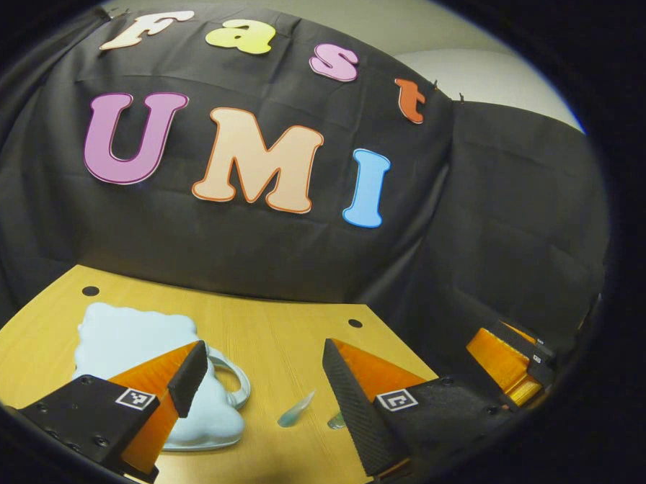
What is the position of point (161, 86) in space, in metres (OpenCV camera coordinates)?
(-0.398, -0.504, 0.375)

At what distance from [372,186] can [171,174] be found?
0.593 metres

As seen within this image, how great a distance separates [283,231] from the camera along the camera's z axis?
0.650m

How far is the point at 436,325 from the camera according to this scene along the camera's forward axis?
70.5 centimetres

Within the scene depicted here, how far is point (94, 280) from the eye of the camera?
414mm

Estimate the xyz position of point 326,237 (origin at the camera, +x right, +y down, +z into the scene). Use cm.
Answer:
(1.1, -1.6, 70.6)

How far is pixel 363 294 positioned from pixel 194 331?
0.669 meters

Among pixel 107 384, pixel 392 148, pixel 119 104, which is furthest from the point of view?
pixel 392 148

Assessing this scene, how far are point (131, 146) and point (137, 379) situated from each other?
62.4 cm

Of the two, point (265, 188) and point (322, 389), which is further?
point (265, 188)

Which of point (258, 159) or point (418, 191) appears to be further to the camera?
point (418, 191)

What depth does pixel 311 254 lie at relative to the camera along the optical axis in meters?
0.709

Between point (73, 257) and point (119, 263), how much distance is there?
0.688 feet

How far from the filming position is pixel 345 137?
2.122 feet

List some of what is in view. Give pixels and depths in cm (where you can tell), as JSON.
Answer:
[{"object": "small blue-green tube", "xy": [296, 409]}, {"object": "wooden table", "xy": [268, 335], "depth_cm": 52.5}]

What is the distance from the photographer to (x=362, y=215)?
2.385ft

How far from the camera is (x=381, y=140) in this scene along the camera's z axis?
0.687 m

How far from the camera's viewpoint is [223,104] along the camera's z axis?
18.84 inches
